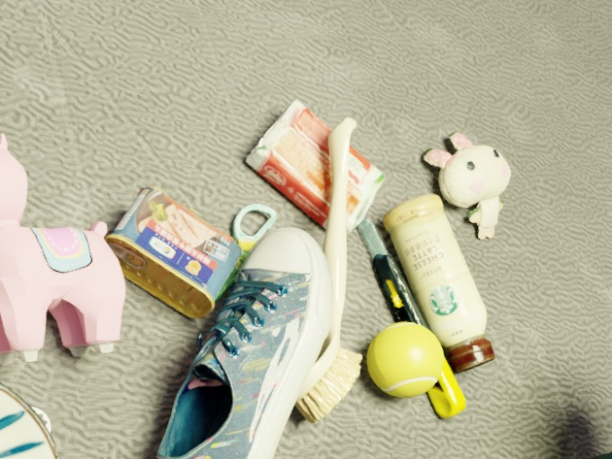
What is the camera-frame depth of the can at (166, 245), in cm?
70.2
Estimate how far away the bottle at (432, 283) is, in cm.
81.8
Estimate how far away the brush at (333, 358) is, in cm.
74.9
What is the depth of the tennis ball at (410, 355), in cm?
76.7
